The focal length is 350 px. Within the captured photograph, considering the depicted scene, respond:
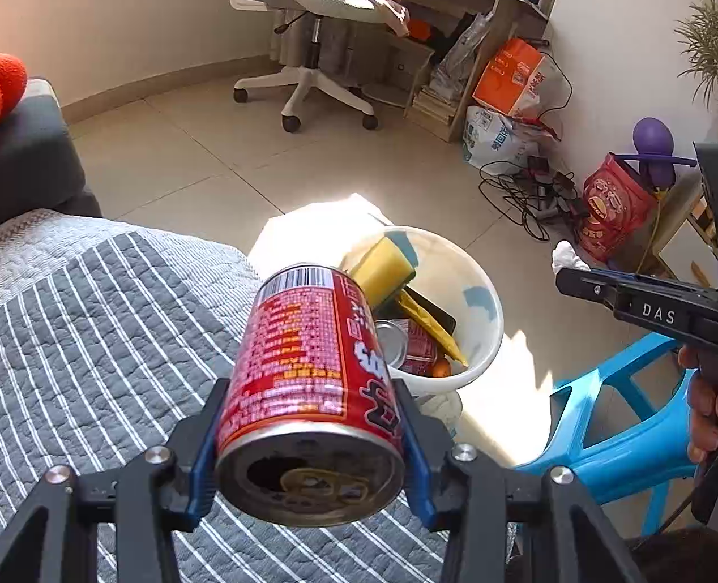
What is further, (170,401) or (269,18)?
(269,18)

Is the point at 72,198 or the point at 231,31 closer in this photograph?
the point at 72,198

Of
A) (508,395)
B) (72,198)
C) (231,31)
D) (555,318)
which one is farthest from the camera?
(231,31)

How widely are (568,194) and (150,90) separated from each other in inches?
75.05

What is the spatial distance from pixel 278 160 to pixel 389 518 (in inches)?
44.02

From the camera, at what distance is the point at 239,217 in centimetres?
89.7

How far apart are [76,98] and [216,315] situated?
4.951 ft

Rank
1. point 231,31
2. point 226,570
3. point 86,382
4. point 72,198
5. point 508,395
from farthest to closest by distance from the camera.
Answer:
point 231,31
point 508,395
point 72,198
point 86,382
point 226,570

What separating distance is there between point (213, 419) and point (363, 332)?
5.3 centimetres

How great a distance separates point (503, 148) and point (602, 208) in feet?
1.569

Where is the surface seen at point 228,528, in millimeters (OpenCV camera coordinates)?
(-91, 177, 203)

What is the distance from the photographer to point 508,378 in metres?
0.782

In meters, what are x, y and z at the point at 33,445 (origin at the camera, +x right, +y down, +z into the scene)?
(-0.273, 0.133, 0.178)

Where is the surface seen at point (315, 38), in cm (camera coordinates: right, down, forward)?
(-12.9, -97.3, 107.7)

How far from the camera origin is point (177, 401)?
0.818 feet

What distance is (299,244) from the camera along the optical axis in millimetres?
883

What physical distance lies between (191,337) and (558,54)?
1.755 metres

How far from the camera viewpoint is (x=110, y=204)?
2.686 feet

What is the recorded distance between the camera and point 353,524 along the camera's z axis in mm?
227

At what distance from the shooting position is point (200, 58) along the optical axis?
1.280m

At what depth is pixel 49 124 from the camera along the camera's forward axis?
29.6 centimetres

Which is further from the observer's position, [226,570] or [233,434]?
[226,570]

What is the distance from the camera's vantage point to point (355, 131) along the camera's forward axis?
1.377 m
